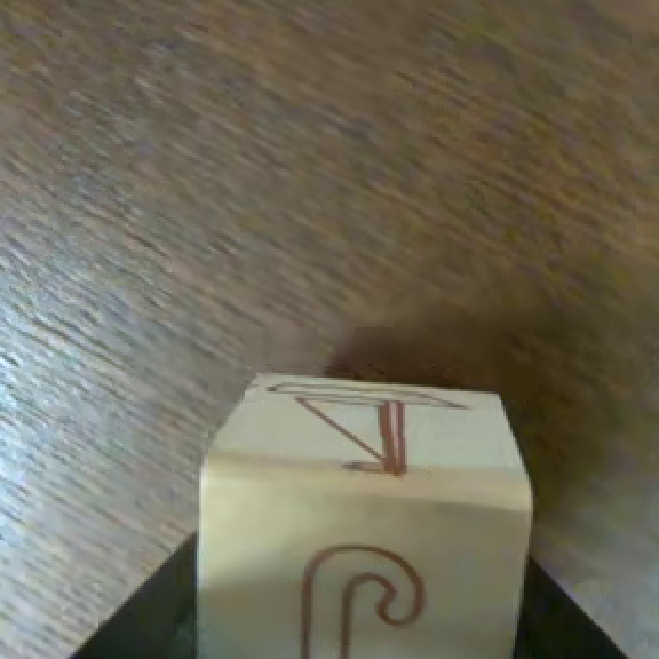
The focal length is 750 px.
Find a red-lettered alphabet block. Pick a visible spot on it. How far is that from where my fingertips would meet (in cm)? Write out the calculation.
Where the fingertips would meet: at (346, 570), depth ≈ 9.5 cm
Red-lettered alphabet block: at (367, 506), depth ≈ 6.5 cm
Forward = object depth − fingertip depth = 6.5 − 9.5 = -3.0 cm
Right of the fingertips ≈ 0.2 cm
Down from the fingertips ≈ -1.6 cm
Distance = √(forward² + right² + down²) = √((-3.0)² + 0.2² + (-1.6)²) = 3.4 cm
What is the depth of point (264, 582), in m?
0.07
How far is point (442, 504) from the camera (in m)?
0.07
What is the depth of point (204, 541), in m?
0.07
